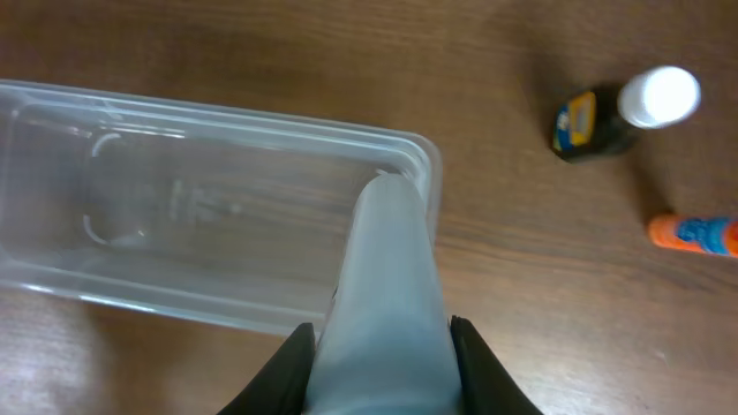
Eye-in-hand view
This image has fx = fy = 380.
1. Please tell me the depth of the white cap near (623, 113) as seen from the camera.
About 8.9 inches.
2. What's the z-distance of the surface at (171, 231) from the camera?
Depth: 13.2 inches.
3. How far do you reckon the surface at (106, 259) is from the white cap near (623, 113)?
It comes to 16.7 inches.
4. How far does the surface at (667, 83) lie from the point of view of this shot?
Looks like 8.0 inches.
5. Check whether the distance from the camera to the surface at (106, 259) exceeds 10 inches. Answer yes or no.
Yes.
6. Measure the straight-line distance from the surface at (45, 135) to the surface at (667, 83).
It comes to 17.3 inches.
7. From the camera, how far is the surface at (600, 329)?
The camera is 12.4 inches from the surface at (600, 329).
